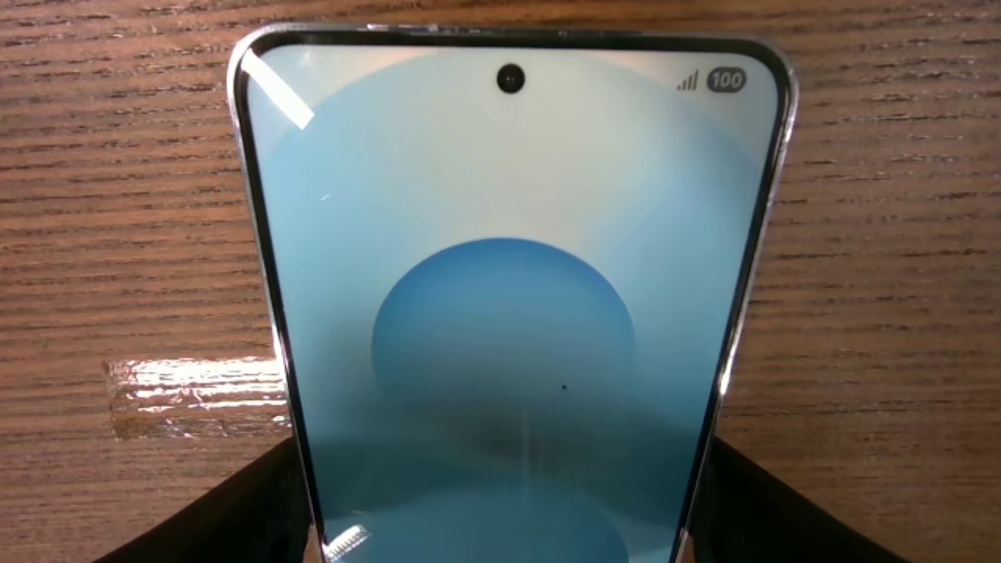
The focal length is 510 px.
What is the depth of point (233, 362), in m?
0.09
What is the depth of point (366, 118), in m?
0.07
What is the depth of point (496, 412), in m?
0.08
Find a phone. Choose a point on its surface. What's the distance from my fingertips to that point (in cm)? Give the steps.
Where the fingertips would meet: at (496, 462), depth ≈ 9.5 cm
Phone: at (512, 177), depth ≈ 6.8 cm
Forward = object depth - fingertip depth = 6.8 - 9.5 = -2.7 cm
Right of the fingertips ≈ 0.2 cm
Down from the fingertips ≈ -4.8 cm
Straight-line distance = sqrt(forward^2 + right^2 + down^2) = sqrt((-2.7)^2 + 0.2^2 + (-4.8)^2) = 5.5 cm
